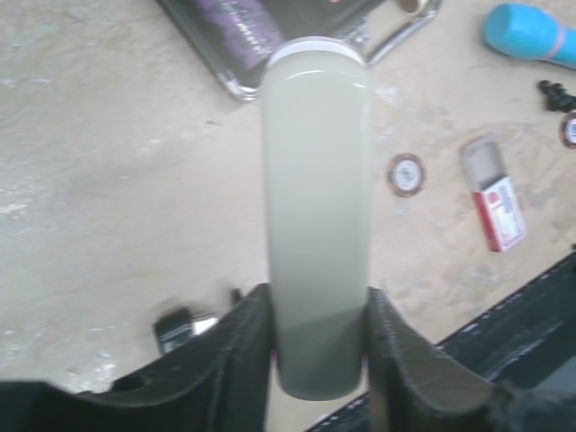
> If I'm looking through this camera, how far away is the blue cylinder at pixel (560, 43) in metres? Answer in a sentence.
From the viewpoint of this photo, the blue cylinder at pixel (560, 43) is 0.387 m away.
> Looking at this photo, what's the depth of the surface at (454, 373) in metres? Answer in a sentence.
Looking through the camera, the surface at (454, 373) is about 0.074 m away.
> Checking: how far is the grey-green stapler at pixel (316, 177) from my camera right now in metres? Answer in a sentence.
The estimated depth of the grey-green stapler at pixel (316, 177) from the camera is 0.108 m.
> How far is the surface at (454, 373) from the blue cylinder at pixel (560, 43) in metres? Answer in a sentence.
Going straight from the surface at (454, 373) to the blue cylinder at pixel (560, 43) covers 0.431 m.
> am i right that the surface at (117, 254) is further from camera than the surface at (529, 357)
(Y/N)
N.
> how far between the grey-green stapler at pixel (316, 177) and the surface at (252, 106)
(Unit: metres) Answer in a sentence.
The real-world distance between the grey-green stapler at pixel (316, 177) and the surface at (252, 106) is approximately 0.245 m.
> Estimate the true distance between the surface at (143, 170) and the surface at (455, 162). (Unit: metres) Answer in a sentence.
The vector from the surface at (143, 170) to the surface at (455, 162) has a length of 0.272 m.
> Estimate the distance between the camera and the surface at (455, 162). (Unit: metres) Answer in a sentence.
From the viewpoint of this photo, the surface at (455, 162) is 0.406 m away.
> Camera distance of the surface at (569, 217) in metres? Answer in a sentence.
In this image, the depth of the surface at (569, 217) is roughly 0.464 m.
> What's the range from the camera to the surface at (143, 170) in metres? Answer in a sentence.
In this image, the depth of the surface at (143, 170) is roughly 0.320 m.
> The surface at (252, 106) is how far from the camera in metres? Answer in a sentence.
The surface at (252, 106) appears at a camera distance of 0.340 m.
